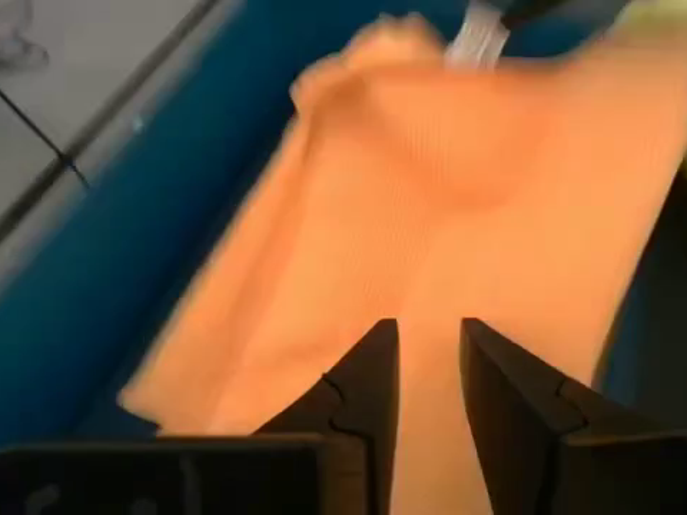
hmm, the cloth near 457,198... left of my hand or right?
right

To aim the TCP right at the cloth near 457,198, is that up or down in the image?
up

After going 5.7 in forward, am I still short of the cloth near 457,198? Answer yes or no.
no

